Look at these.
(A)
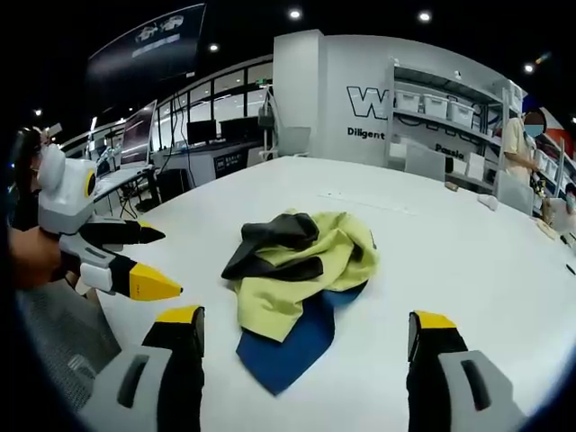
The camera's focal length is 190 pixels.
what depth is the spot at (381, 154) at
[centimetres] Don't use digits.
two hundred thirty-two centimetres

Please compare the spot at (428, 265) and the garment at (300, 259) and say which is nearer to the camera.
the garment at (300, 259)

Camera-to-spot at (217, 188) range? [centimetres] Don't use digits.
sixty-two centimetres

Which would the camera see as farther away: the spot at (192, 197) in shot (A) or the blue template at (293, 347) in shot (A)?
the spot at (192, 197) in shot (A)

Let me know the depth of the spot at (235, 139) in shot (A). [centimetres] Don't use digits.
two hundred sixty-four centimetres

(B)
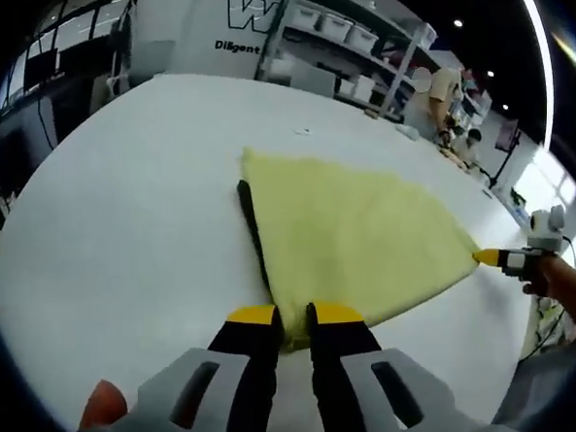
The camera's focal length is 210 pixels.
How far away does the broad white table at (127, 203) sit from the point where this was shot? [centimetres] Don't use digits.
fifteen centimetres

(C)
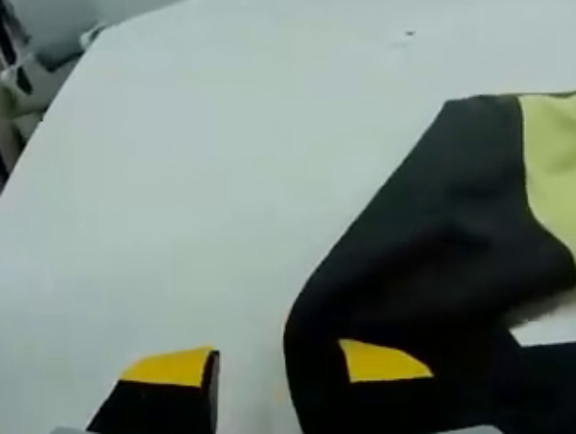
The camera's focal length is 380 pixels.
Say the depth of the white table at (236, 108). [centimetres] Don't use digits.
thirty-three centimetres

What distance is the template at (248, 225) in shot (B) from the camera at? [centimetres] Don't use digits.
seventeen centimetres

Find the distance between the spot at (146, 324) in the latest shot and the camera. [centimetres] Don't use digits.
nineteen centimetres

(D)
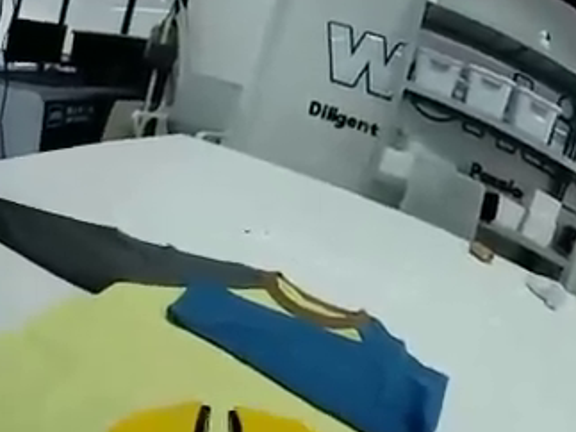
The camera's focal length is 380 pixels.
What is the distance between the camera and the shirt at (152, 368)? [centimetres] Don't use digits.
twenty-seven centimetres

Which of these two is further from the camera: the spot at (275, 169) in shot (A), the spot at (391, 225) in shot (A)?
the spot at (275, 169) in shot (A)

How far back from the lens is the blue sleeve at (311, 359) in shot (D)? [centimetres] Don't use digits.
thirty-four centimetres

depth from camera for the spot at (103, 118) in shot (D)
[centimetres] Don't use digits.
two hundred twenty-seven centimetres

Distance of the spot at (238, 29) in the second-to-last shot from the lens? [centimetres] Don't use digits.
fifty-one centimetres

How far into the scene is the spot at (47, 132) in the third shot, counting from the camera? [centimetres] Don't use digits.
forty centimetres

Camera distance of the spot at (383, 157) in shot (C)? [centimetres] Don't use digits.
twenty-five centimetres

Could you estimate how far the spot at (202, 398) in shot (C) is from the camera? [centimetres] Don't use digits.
eight centimetres

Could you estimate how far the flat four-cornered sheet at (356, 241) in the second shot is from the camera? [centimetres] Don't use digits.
eighteen centimetres

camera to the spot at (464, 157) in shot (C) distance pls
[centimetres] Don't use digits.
twenty-one centimetres

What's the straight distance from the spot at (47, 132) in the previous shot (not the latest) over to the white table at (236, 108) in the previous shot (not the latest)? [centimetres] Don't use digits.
twenty-seven centimetres

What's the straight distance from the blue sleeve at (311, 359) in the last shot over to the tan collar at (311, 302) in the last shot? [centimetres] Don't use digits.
eleven centimetres

